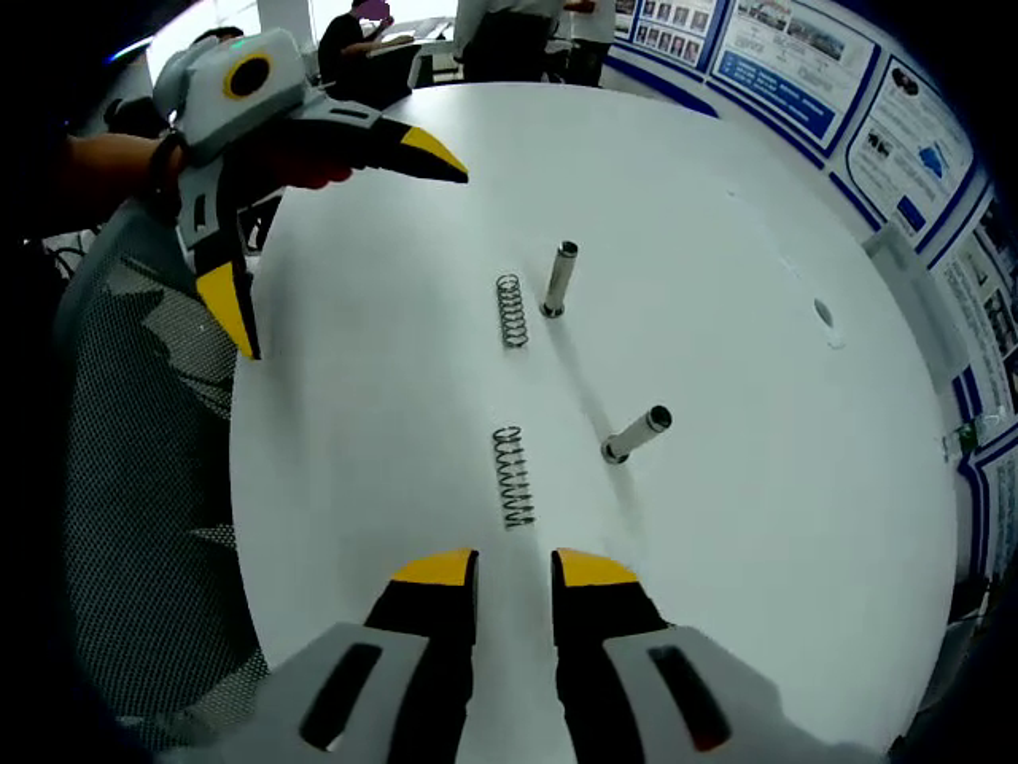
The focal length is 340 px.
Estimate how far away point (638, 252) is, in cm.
25.3
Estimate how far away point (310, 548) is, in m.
0.145
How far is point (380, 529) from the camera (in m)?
0.155
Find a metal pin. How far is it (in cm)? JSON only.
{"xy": [552, 306], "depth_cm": 20.9}
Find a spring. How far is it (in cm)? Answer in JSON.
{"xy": [511, 462], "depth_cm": 17.5}
